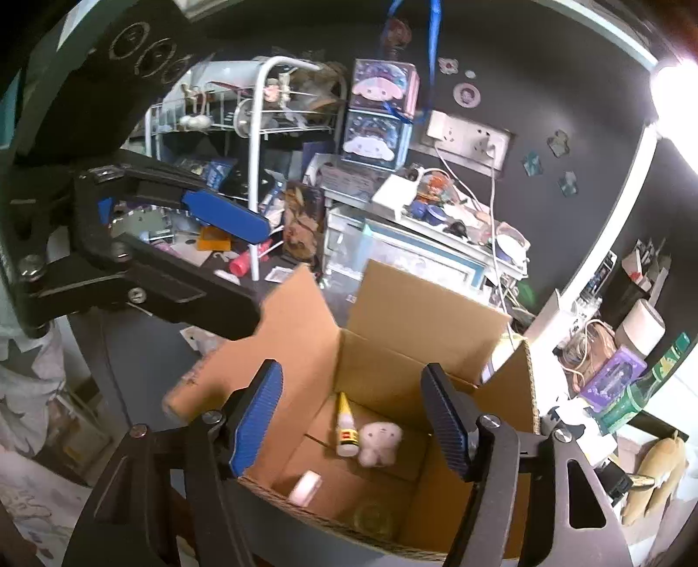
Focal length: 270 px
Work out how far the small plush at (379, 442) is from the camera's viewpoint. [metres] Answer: Maybe 0.241 metres.
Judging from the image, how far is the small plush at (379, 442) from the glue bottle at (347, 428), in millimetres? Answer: Approximately 36 millimetres.
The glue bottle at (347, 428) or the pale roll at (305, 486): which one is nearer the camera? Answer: I'd say the pale roll.
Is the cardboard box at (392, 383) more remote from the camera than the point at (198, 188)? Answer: Yep.
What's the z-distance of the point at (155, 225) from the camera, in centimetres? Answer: It's about 49.3 centimetres away.
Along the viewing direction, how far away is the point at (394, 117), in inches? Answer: Close to 12.7 inches.
